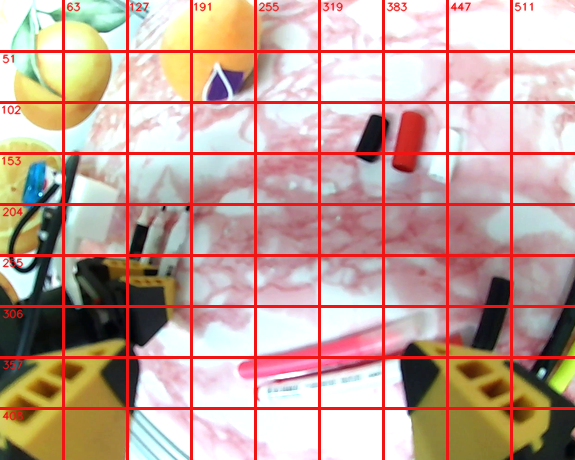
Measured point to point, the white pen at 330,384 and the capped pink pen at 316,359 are 1.9 cm apart.
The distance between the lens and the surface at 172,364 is 26.2 cm.
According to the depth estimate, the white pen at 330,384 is 16.9 cm from the camera.
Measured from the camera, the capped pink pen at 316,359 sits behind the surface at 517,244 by 4.1 cm.
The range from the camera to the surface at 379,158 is 19.7 cm.
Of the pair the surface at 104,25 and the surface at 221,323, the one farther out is the surface at 104,25.
